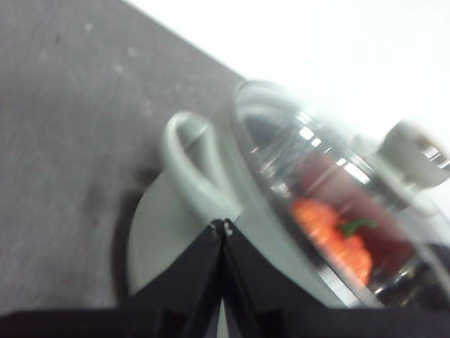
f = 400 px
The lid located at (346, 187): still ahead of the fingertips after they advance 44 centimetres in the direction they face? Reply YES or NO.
NO
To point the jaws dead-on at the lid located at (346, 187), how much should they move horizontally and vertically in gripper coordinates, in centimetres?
right: 10.6 centimetres, down: 7.4 centimetres
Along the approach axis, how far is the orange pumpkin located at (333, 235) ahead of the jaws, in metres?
roughly 0.149 metres
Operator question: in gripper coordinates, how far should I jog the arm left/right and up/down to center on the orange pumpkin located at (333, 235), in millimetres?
right: 86 millimetres, down: 95 millimetres
